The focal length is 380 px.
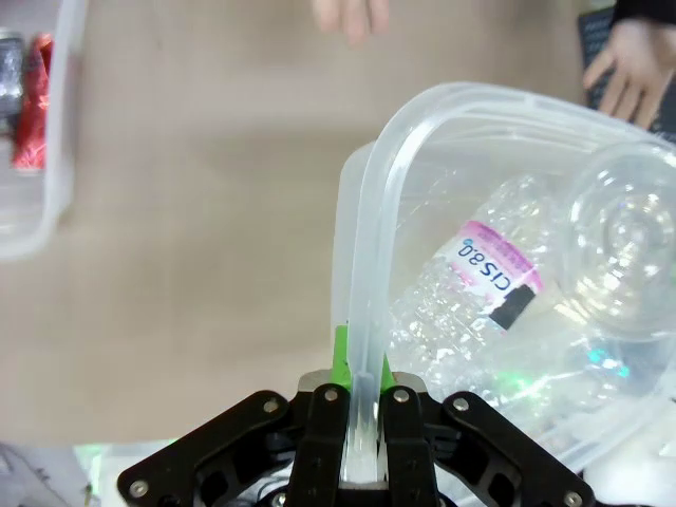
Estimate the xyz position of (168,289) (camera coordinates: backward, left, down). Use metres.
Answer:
(-0.364, 0.173, 0.032)

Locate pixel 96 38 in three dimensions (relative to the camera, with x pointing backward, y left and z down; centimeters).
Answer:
(-27.3, 23.4, -21.3)

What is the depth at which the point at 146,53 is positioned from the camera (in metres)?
0.296

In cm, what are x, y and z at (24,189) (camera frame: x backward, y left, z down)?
(-28.7, 31.3, -6.9)

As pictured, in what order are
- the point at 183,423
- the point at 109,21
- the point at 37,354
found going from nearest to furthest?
the point at 109,21, the point at 37,354, the point at 183,423

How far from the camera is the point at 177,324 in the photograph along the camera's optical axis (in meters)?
0.376

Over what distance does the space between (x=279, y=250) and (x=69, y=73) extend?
28.8 cm

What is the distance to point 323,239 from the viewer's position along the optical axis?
403mm

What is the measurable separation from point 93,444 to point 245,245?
32.9cm

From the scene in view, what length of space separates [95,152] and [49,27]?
0.152 m

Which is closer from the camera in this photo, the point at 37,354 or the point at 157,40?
the point at 157,40

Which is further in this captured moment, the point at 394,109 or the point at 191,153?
the point at 394,109

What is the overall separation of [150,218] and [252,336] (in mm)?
167

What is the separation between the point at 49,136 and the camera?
0.242 meters

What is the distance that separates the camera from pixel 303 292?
1.352 ft

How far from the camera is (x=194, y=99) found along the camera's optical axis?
1.065 ft

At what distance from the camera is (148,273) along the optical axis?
353mm

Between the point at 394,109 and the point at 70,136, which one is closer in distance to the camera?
the point at 70,136

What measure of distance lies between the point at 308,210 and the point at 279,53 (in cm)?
16.4

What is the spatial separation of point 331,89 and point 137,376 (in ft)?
1.224

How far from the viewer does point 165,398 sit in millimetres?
392

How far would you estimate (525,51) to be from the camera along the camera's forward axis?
1.384ft

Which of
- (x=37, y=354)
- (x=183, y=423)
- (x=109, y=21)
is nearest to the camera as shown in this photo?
(x=109, y=21)
